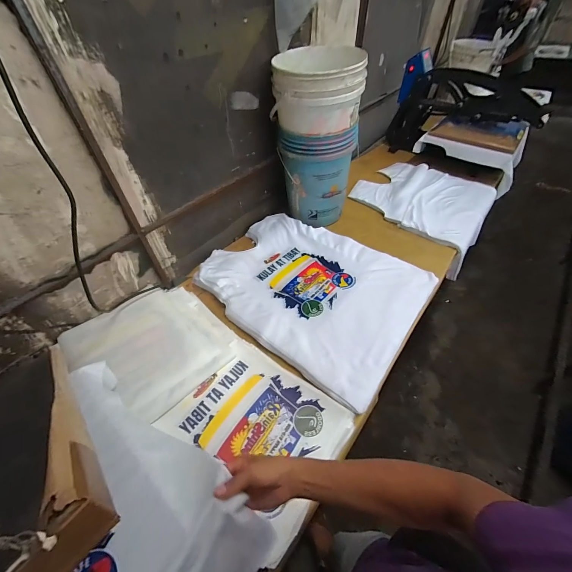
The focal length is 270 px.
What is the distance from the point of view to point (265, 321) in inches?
33.04

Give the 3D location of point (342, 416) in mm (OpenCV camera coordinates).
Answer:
(141, 325, 676)

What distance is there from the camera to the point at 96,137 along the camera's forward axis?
64.4 cm

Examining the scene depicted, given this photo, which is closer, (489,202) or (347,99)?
(347,99)

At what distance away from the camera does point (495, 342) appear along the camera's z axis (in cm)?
168.1

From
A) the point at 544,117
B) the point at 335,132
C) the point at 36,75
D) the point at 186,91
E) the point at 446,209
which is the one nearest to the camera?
the point at 36,75

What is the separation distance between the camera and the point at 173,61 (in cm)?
70.3

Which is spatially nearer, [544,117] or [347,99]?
[347,99]

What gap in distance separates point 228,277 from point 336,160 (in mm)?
584

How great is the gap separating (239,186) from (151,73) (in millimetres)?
451

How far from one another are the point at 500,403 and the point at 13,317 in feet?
6.634

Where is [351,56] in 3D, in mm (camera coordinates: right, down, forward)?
(220, -772, 912)

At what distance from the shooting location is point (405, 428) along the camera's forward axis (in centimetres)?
140.8

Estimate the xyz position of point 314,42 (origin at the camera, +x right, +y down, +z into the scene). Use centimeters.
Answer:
(11.0, -95.2, 105.9)

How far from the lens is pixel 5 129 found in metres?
0.525

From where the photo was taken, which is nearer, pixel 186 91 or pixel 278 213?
pixel 186 91

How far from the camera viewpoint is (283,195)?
1.240 m

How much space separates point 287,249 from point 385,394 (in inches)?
40.07

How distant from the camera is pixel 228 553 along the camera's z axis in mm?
411

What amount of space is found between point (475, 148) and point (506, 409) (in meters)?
1.350

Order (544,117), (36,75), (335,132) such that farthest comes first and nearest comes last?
1. (544,117)
2. (335,132)
3. (36,75)

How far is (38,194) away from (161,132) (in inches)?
13.53

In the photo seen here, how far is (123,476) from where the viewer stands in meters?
0.417
